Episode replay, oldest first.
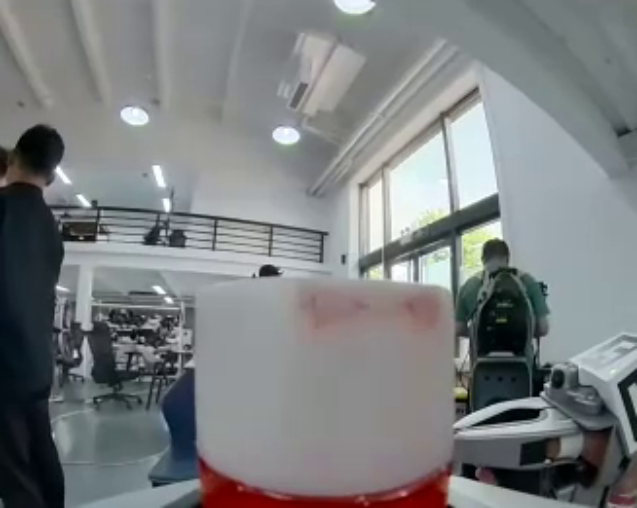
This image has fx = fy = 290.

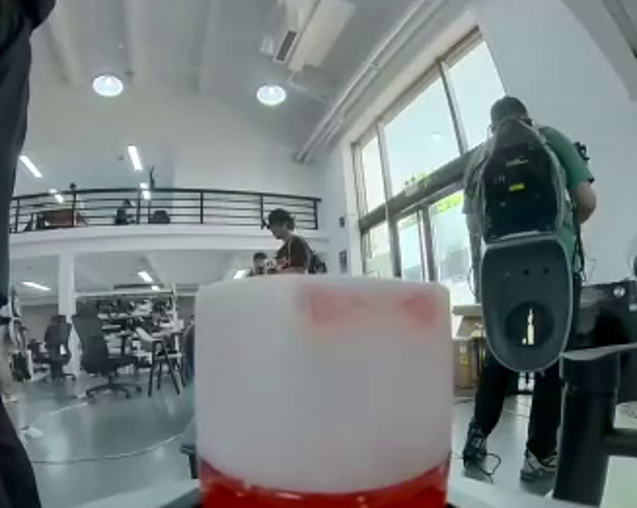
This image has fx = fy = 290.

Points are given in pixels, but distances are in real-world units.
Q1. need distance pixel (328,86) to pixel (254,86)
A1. 147cm

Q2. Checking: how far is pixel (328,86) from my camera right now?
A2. 560cm

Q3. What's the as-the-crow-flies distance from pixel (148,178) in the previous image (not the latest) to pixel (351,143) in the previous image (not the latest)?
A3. 477cm

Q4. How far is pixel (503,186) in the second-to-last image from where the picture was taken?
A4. 291cm

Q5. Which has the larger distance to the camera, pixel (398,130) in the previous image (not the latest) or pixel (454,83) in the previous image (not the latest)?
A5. pixel (398,130) in the previous image (not the latest)

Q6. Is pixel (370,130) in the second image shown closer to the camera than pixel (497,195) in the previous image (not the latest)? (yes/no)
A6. no

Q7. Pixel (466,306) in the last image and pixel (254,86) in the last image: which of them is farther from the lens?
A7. pixel (254,86) in the last image

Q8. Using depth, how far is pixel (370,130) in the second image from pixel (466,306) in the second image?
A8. 394cm

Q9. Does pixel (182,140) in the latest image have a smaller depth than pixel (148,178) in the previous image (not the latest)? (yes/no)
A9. yes

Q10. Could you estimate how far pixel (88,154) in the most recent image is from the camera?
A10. 579cm

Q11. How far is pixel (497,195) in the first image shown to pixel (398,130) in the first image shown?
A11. 216cm

